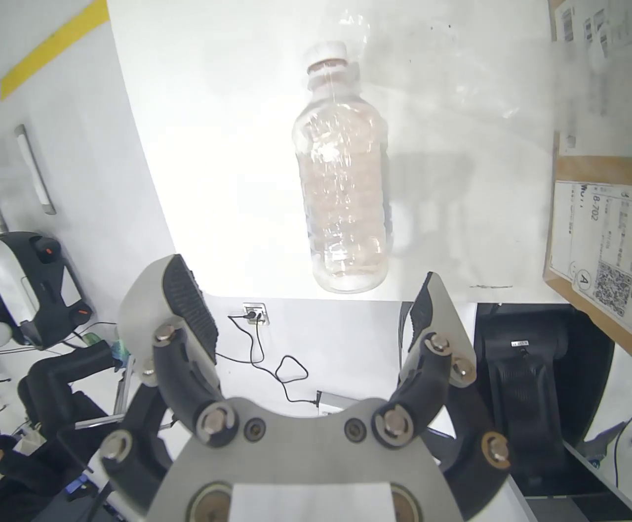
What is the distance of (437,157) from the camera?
19.5 centimetres

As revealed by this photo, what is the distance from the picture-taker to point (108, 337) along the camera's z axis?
4.932ft

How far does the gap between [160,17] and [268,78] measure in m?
0.128

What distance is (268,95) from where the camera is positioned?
0.210 meters

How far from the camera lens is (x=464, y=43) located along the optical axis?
0.161 m

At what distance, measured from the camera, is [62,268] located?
1296 mm

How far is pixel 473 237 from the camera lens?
0.690 feet

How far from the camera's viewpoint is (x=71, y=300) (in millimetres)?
1354

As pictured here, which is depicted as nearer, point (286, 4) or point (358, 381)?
point (286, 4)

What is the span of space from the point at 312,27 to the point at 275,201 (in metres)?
0.148

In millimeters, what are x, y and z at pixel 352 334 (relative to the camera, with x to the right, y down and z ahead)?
(189, 300, 1007)

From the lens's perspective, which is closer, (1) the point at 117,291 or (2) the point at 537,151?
(2) the point at 537,151

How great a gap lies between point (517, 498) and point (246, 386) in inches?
48.33

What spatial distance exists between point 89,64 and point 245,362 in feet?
4.952

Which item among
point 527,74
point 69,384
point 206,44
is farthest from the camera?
point 69,384

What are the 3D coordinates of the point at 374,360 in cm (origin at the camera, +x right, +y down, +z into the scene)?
(29.1, 42.2, 102.4)

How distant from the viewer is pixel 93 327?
1.522 m
